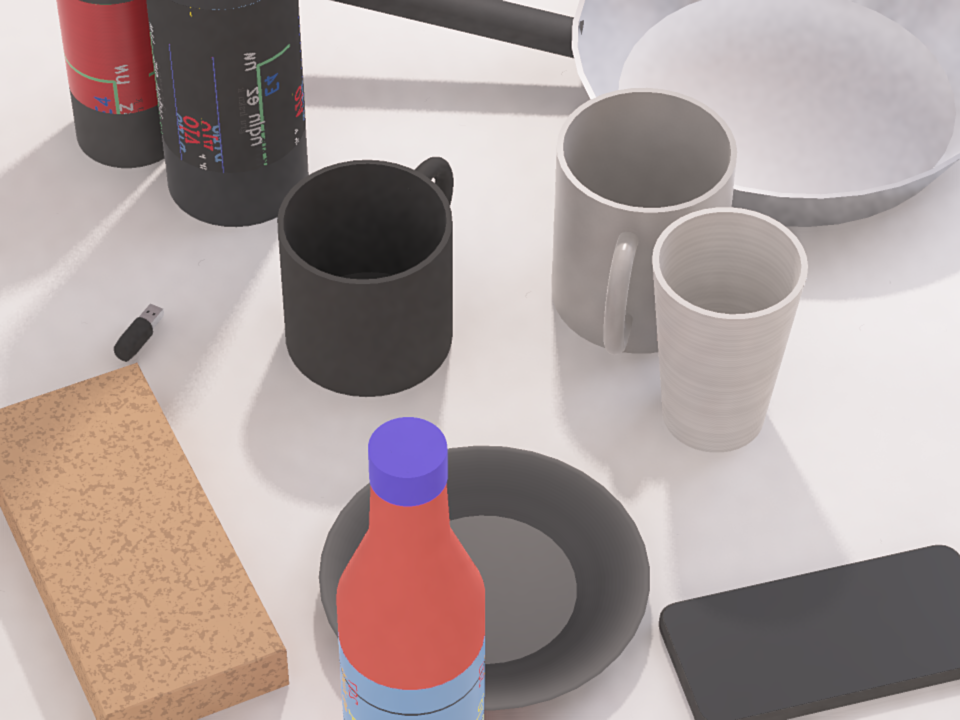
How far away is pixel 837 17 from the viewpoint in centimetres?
150.5

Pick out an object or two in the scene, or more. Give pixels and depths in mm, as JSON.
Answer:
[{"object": "mug", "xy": [632, 170], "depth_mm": 1360}]

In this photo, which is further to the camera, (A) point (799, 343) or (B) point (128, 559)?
(A) point (799, 343)

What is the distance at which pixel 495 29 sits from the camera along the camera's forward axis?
4.713 ft

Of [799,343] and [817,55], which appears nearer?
[799,343]

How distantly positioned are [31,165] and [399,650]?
0.489 m

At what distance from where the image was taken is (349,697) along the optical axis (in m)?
1.090

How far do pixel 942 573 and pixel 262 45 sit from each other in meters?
0.419

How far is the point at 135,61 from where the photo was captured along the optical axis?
53.97 inches

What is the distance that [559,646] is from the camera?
120.7 centimetres

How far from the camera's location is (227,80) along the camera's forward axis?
131.9cm

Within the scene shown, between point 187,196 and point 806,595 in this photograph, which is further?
point 187,196

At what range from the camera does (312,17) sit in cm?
150.8

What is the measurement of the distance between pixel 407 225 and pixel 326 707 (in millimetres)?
268

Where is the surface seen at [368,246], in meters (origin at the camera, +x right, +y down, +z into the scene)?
(-0.057, -0.058, 1.355)

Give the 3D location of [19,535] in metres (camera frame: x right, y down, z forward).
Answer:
(-0.215, 0.082, 1.232)

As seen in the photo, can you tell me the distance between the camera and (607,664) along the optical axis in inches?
46.86

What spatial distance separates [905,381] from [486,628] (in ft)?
0.861
